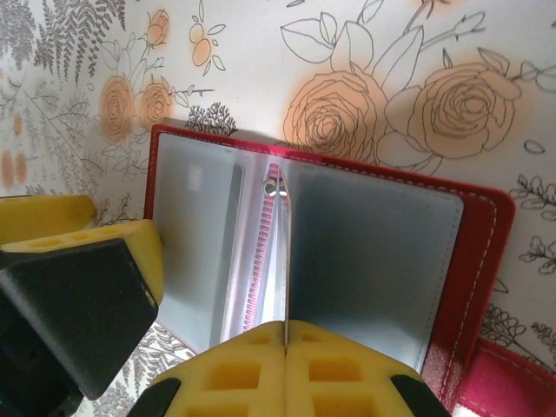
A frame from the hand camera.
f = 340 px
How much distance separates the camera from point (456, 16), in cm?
9
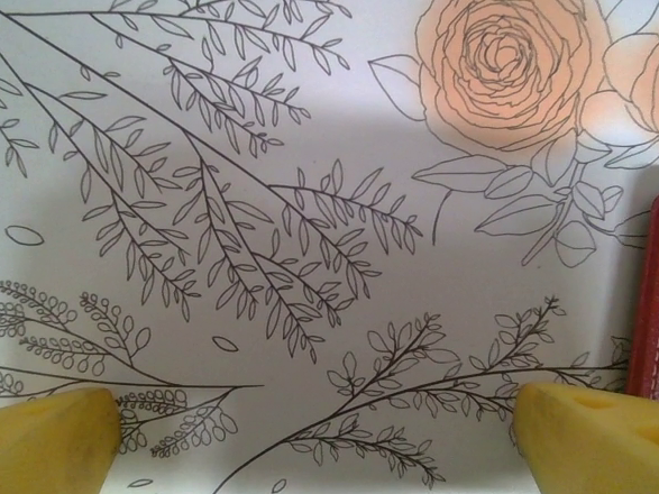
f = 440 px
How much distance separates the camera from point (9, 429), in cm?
7
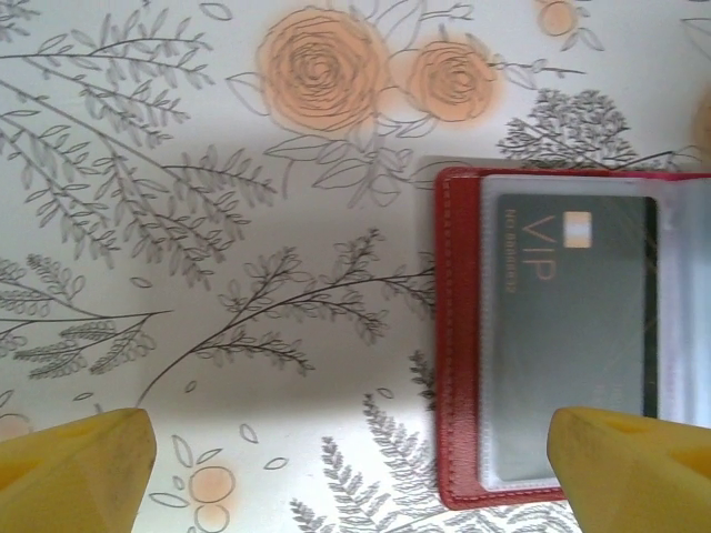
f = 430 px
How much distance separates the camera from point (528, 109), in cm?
14
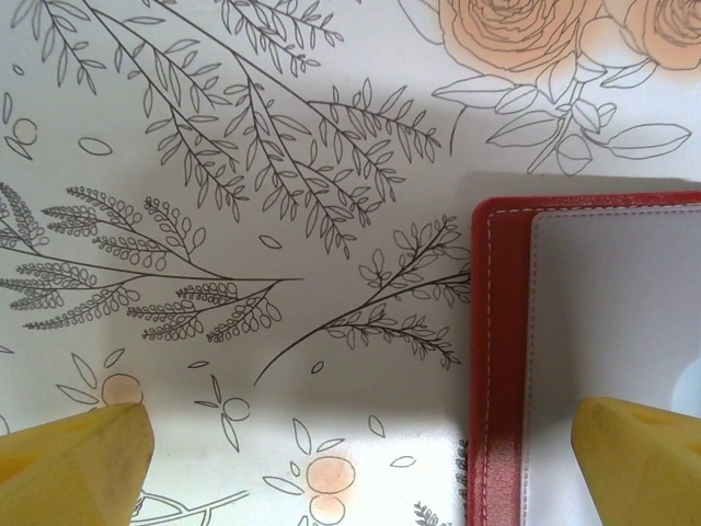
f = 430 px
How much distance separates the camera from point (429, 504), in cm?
11
